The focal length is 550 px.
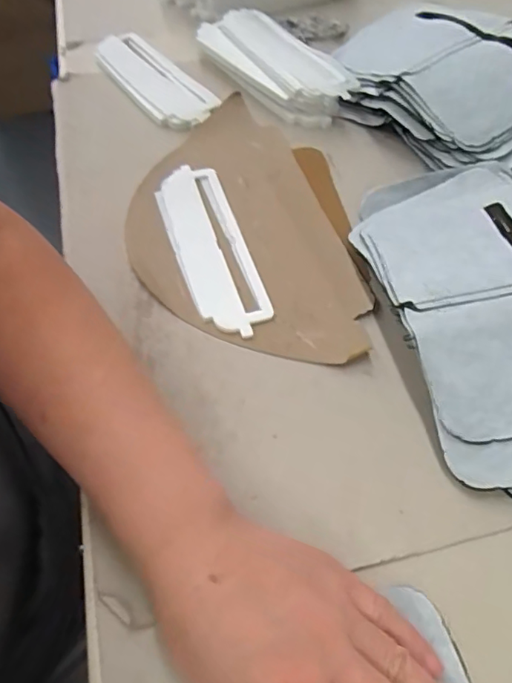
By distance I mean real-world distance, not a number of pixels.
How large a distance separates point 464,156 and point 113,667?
0.443 metres

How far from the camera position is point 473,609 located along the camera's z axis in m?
0.284

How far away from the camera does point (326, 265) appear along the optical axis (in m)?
0.423

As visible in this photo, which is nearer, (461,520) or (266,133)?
(461,520)

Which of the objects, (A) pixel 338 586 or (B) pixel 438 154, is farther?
(B) pixel 438 154

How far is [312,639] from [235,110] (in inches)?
18.08

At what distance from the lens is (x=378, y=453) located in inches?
13.20

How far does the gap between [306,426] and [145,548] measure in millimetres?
129

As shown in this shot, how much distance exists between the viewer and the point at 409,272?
366 millimetres

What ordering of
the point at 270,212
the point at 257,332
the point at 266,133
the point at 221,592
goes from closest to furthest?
the point at 221,592 → the point at 257,332 → the point at 270,212 → the point at 266,133

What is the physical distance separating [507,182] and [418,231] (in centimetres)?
9.1

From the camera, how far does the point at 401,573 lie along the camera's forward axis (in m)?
0.293

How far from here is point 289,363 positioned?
373mm

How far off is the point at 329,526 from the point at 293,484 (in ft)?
0.104

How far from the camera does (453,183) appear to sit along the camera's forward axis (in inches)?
16.90

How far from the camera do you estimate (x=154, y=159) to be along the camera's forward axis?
495 millimetres

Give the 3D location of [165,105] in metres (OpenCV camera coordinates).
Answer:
(-0.090, -0.234, 0.541)

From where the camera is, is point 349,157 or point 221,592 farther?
point 349,157

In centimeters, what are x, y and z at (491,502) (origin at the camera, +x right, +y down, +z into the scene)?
(13.5, 9.2, 31.4)

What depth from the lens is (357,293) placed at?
1.312ft

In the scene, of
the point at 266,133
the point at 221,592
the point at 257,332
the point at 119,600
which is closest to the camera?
the point at 221,592

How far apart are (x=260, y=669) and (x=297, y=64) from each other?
501mm

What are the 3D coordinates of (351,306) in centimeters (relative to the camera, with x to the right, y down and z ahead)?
(6.9, -2.5, 39.3)
